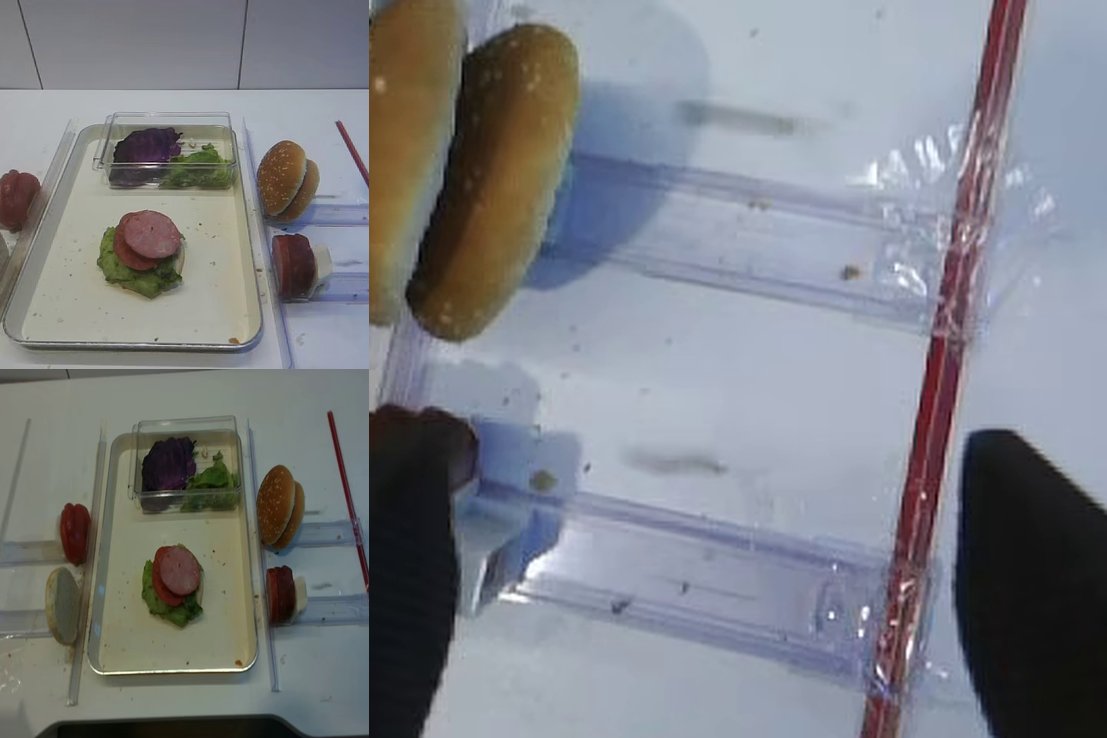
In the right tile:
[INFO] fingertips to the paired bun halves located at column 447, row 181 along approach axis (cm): 15.6
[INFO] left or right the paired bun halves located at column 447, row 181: left
